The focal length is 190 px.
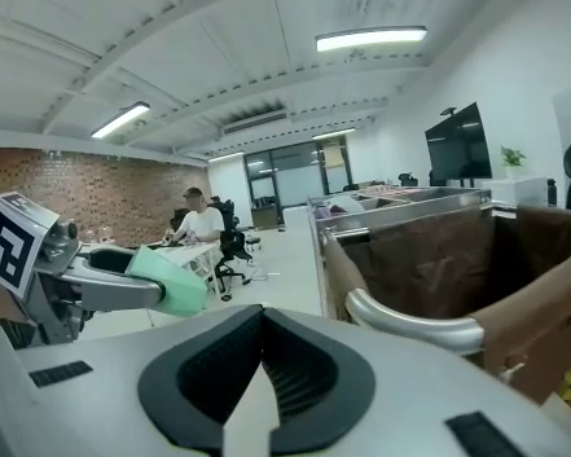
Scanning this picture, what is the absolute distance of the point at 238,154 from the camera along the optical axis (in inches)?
178.21

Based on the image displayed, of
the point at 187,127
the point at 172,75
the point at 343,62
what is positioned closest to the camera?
the point at 172,75

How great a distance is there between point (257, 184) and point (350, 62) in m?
3.209

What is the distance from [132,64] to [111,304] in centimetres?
262.5

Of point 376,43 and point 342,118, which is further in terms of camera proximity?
point 342,118

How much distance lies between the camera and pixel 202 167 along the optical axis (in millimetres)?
4927

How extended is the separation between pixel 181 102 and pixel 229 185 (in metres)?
2.398

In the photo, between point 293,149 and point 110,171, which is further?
point 293,149

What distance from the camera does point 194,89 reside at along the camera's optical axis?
222.6cm

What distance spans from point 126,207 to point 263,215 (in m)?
3.017

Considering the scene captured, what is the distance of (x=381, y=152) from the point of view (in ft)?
14.649

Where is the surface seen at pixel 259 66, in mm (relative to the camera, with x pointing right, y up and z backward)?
(-292, 2112, -2050)

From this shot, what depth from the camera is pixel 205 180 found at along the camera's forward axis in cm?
494.8

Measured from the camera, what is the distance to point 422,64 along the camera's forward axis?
2.021m

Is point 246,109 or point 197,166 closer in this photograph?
point 246,109

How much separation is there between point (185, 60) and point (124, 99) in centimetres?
111.6

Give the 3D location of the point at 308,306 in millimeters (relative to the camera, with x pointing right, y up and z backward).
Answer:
(243, -789, -1945)

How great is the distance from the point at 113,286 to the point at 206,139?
459.6cm

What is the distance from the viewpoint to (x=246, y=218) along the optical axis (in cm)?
480.1

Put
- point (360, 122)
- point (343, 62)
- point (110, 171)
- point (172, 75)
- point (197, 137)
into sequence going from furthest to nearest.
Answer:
point (360, 122) → point (197, 137) → point (110, 171) → point (343, 62) → point (172, 75)

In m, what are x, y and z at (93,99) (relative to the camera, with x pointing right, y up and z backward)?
(-2.436, 1.629, -1.477)

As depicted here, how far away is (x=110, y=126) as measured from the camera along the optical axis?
171.2cm

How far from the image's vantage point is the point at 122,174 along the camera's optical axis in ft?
9.326
